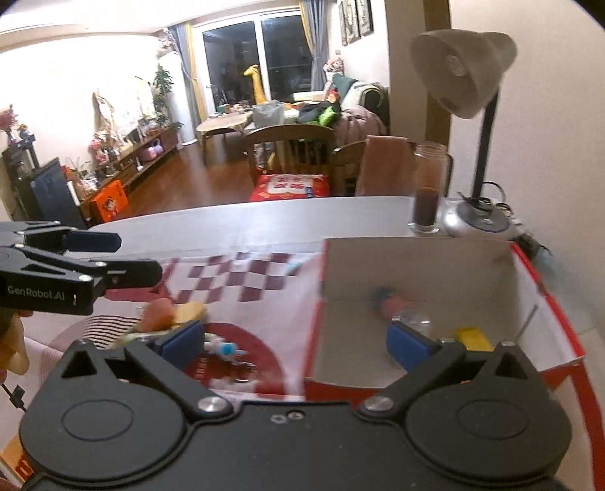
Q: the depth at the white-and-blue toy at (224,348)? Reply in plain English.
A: 33.8 centimetres or so.
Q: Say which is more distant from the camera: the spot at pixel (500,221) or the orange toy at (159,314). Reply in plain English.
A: The more distant is the spot at pixel (500,221).
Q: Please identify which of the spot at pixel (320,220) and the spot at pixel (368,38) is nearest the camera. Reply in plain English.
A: Going with the spot at pixel (320,220).
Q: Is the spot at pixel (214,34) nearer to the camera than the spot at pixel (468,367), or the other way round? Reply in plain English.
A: The spot at pixel (468,367) is in front.
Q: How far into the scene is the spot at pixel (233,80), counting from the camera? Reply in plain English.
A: Roughly 397.2 centimetres from the viewpoint.
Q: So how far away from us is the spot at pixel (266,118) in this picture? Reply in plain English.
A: Its depth is about 227.5 centimetres.
